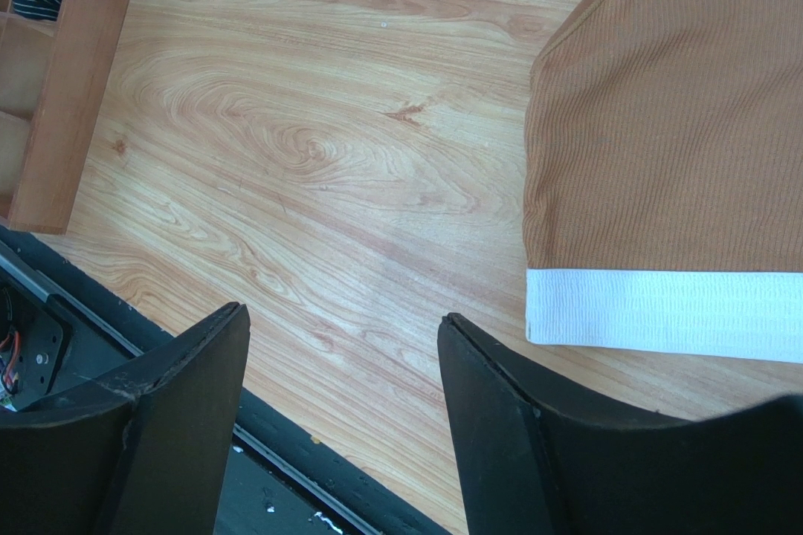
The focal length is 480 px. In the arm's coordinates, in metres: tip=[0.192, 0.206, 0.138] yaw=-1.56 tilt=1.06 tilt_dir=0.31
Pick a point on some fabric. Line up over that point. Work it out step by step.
Fabric: at (676, 110)
Spot straight below the gripper: (454, 318)
Gap right in the image: about 0.105 m
Gap up in the image: about 0.090 m
Image right, in the arm's axes = (cos(yaw), sin(yaw)) = (cos(-1.56), sin(-1.56)) = (0.011, -1.000)
Image up, in the arm's axes = (-sin(yaw), cos(yaw)) = (1.000, 0.011)
Move = gap right * image right + gap up * image up = 0.105 * (0.011, -1.000) + 0.090 * (1.000, 0.011) = (0.091, -0.104) m
Goal = tip + move = (0.192, 0.206) + (0.091, -0.104) = (0.283, 0.102) m
Distance to move = sqrt(0.091^2 + (-0.104)^2) = 0.138 m
Lined up to begin with (within 0.02 m)? 0.138 >= 0.02, so no
